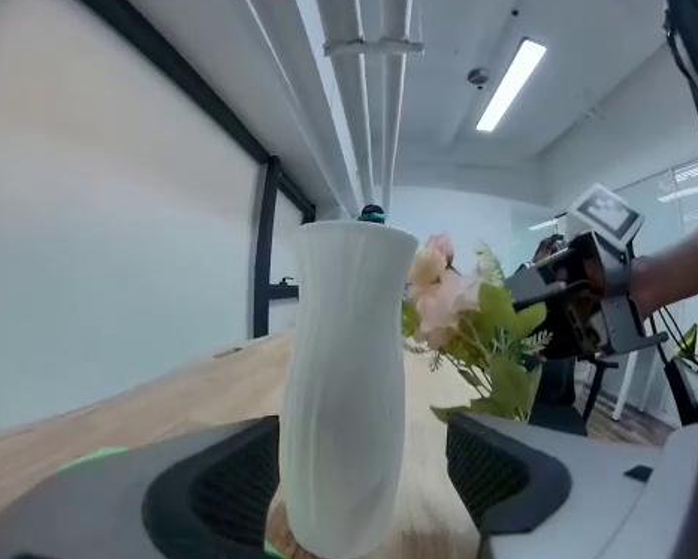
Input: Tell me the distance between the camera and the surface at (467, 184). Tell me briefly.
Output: Maybe 3.18m.
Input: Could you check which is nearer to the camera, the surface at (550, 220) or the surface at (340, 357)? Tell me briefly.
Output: The surface at (340, 357) is closest.
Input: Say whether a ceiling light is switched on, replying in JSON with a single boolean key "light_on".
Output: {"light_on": true}
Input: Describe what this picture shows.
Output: A gripper's two jaws are positioned on either side of a tall white vase on a wooden surface, with artificial-looking flowers and another hand-held device nearby in a bright white room.
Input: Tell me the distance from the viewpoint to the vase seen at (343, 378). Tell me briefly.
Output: About 0.11m from the camera.
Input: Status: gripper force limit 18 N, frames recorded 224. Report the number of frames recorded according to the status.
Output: 224 frames
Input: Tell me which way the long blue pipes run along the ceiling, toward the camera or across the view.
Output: The long pipes overhead are white, not blue, and they run toward the camera.
